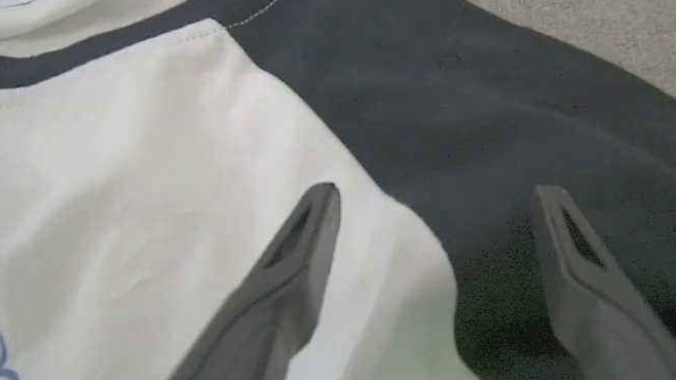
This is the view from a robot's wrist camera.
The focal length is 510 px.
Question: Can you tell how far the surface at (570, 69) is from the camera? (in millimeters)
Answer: 153 millimeters

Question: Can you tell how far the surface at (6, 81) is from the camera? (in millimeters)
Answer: 173 millimeters

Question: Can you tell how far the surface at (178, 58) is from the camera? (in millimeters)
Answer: 161 millimeters

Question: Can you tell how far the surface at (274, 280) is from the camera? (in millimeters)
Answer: 86 millimeters

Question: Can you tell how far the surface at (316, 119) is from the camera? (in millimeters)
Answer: 143 millimeters

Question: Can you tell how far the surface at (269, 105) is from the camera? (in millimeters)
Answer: 150 millimeters

